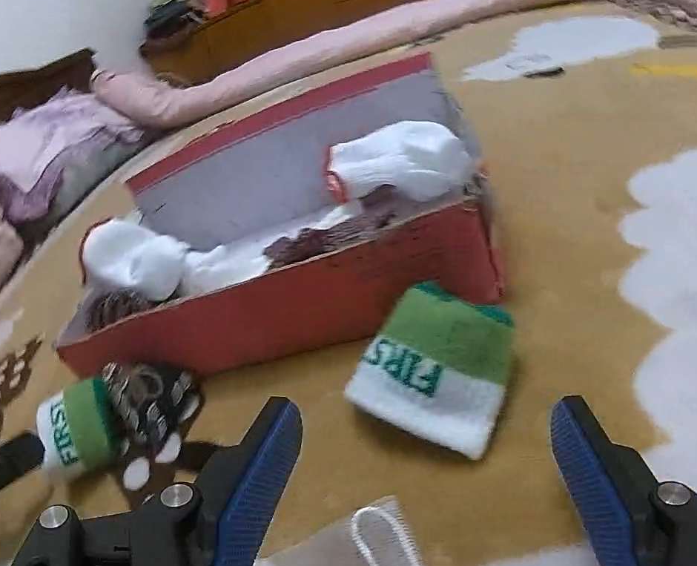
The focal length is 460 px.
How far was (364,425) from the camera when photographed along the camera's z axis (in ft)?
0.568

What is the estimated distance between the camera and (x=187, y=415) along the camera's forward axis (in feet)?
0.733

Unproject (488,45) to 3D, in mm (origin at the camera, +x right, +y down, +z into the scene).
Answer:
(206, -376, 624)

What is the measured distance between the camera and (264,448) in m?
0.096

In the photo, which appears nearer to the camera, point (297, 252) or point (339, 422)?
point (339, 422)

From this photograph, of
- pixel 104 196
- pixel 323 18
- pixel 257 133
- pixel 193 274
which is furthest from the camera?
pixel 323 18

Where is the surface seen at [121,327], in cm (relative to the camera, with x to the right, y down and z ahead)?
(-12.2, 2.3, 22.2)

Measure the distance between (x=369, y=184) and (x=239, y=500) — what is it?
0.673 feet

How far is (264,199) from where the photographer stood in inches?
13.97

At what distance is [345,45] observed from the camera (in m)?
0.955

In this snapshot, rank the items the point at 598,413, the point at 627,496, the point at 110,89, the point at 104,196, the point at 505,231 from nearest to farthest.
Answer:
1. the point at 627,496
2. the point at 598,413
3. the point at 505,231
4. the point at 104,196
5. the point at 110,89

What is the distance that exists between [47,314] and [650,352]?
61.5 cm

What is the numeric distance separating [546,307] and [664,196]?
0.348 ft

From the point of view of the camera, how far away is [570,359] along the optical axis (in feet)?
0.502

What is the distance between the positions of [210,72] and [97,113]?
52.66 inches

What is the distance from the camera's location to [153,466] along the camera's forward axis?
0.672 feet

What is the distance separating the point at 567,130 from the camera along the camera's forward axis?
30.1 cm

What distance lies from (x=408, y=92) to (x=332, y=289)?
0.550 ft

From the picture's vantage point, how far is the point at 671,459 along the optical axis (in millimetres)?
106

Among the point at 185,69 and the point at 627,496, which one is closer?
the point at 627,496

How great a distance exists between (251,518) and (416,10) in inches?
47.45

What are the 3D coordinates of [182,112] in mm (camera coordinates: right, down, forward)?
(-464, -453, 1124)

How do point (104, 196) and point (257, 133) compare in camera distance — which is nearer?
point (257, 133)
